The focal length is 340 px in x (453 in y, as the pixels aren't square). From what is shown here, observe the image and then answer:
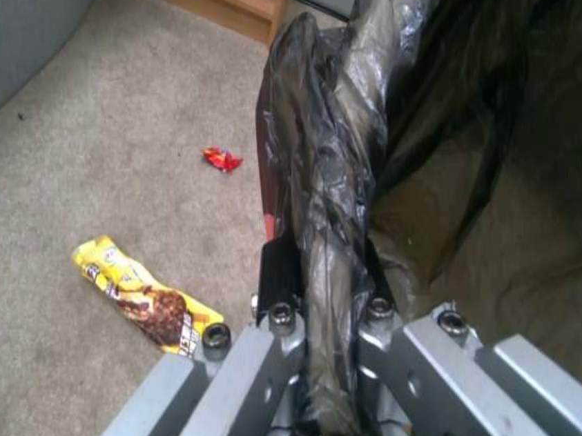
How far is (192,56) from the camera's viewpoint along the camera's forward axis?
79.6cm

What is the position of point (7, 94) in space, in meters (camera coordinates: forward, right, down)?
(0.547, -0.466, -0.152)

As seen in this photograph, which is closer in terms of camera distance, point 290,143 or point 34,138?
point 290,143

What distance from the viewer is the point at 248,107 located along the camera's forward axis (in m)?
0.76

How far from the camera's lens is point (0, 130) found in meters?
0.52

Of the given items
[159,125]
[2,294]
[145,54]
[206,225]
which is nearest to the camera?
[2,294]

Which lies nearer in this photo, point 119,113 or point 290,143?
point 290,143

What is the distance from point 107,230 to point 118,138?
15.7cm

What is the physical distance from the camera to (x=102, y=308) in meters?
0.43

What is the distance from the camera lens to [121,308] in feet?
1.44

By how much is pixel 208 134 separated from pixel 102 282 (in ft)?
1.04

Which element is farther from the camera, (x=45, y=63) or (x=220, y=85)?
(x=220, y=85)

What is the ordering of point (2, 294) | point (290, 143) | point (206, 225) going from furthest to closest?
point (206, 225), point (2, 294), point (290, 143)

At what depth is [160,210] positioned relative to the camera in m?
0.54

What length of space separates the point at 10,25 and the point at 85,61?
0.14 meters

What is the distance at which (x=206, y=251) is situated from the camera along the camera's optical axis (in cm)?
52.5

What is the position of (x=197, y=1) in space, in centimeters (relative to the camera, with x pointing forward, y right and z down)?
(91.3, -25.3, -43.8)

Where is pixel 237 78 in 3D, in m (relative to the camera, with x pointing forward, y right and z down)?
(0.812, -0.129, -0.249)

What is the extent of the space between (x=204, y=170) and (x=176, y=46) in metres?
0.32

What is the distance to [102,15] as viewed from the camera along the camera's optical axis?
2.492 ft

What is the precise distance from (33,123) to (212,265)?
34.9cm

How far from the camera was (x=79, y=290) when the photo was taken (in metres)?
0.43

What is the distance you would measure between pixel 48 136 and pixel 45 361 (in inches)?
11.74
